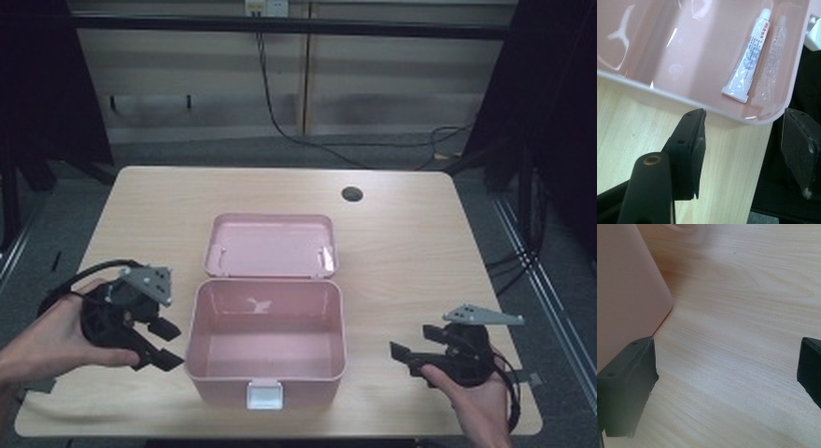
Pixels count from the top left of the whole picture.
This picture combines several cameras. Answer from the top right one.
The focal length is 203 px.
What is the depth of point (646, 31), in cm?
25.5
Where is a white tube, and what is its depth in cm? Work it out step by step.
Location: (747, 58)
Edge pixels: (733, 97), (769, 25)
Size in pixels = √((769 - 733)² + (97 - 25)²) = 80 px
True size ≈ 10.7 cm
Distance = focal length · true size / size in pixels = 203 · 10.7 / 80 = 27.2 cm
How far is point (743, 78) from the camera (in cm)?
25.6
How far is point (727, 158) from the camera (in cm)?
25.5
